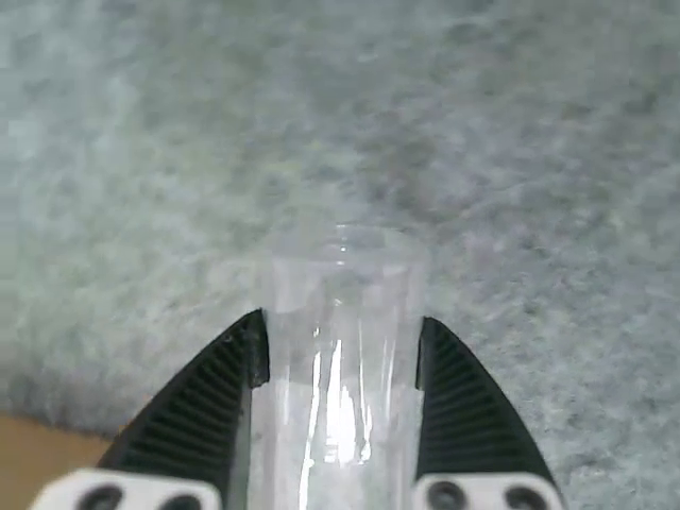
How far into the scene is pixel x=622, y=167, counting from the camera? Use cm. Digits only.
14.3

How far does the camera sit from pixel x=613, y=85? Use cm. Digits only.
13.7

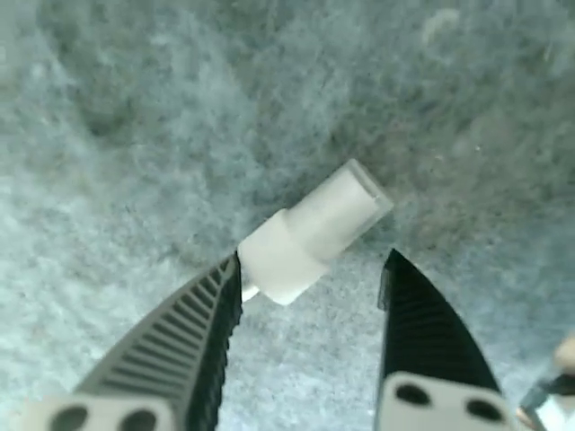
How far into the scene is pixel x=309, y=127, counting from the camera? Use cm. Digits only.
11.6

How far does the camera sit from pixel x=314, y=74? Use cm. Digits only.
11.0

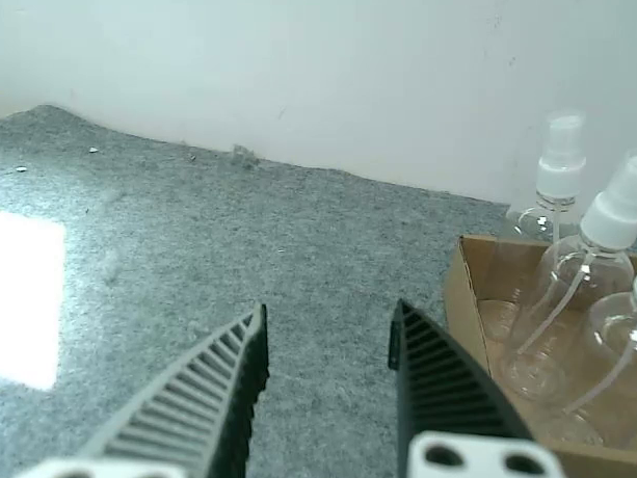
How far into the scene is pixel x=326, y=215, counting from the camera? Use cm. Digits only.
42.3

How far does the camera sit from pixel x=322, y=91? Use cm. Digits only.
45.3

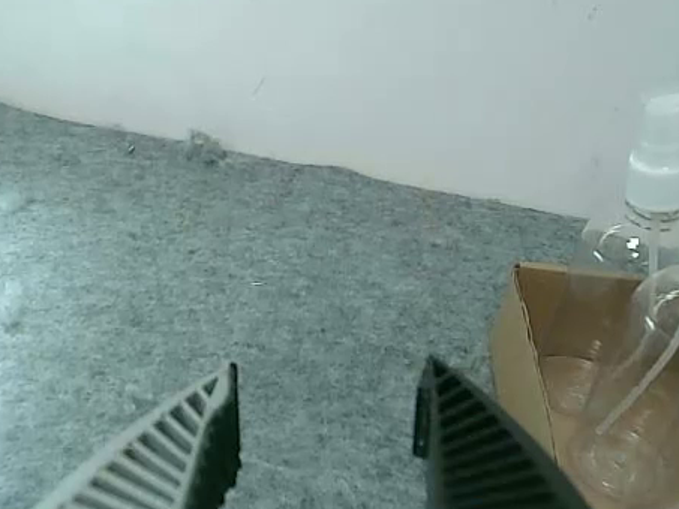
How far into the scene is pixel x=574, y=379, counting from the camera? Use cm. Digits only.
33.5

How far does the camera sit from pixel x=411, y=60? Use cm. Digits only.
44.5

